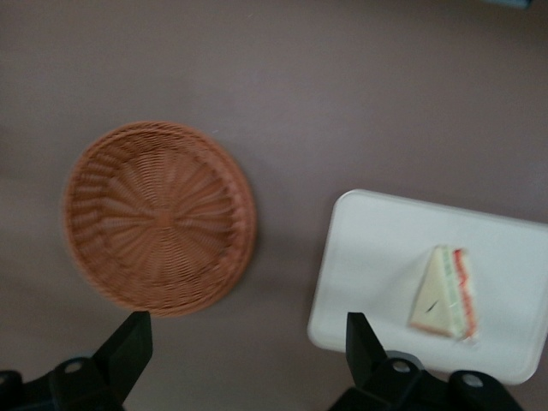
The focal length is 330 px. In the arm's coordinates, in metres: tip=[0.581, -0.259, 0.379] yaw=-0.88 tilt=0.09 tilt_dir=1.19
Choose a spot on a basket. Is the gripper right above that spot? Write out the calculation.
Basket: at (158, 218)
Going straight down, the gripper lands at: (278, 222)
Gap right in the picture ≈ -0.191 m
Gap up in the picture ≈ 0.009 m
Picture right, in the arm's axes = (cos(yaw), sin(yaw)) = (cos(-0.88), sin(-0.88)) = (0.637, -0.771)
Picture up, in the arm's axes = (-sin(yaw), cos(yaw)) = (0.771, 0.637)
Move = gap right × picture right + gap up × picture up = -0.191 × (0.637, -0.771) + 0.009 × (0.771, 0.637) = (-0.115, 0.153) m
New position = tip + move = (0.581, -0.259) + (-0.115, 0.153) = (0.466, -0.106) m
Length of the move = √((-0.115)² + 0.153²) = 0.191 m
Lined up (within 0.02 m)? 0.191 ≥ 0.02, so no
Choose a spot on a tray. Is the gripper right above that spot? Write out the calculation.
Tray: at (368, 266)
Going straight down, the gripper lands at: (278, 222)
Gap right in the picture ≈ 0.145 m
Gap up in the picture ≈ -0.074 m
Picture right, in the arm's axes = (cos(yaw), sin(yaw)) = (cos(-0.88), sin(-0.88)) = (0.637, -0.771)
Picture up, in the arm's axes = (-sin(yaw), cos(yaw)) = (0.771, 0.637)
Move = gap right × picture right + gap up × picture up = 0.145 × (0.637, -0.771) + (-0.074) × (0.771, 0.637) = (0.035, -0.159) m
New position = tip + move = (0.581, -0.259) + (0.035, -0.159) = (0.616, -0.418) m
Length of the move = √(0.035² + (-0.159)²) = 0.163 m
Lined up (within 0.02 m)? 0.163 ≥ 0.02, so no
